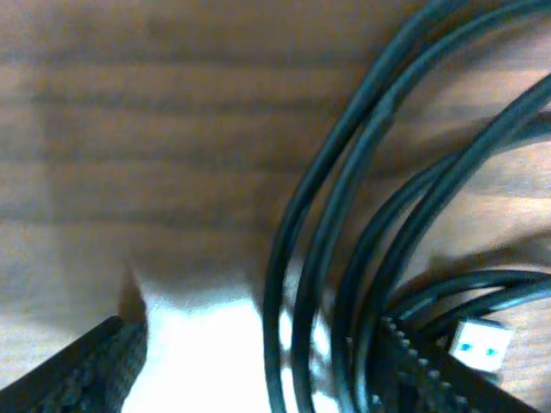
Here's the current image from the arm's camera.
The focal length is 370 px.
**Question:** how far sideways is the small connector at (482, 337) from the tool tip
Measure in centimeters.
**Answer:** right: 6.0 cm

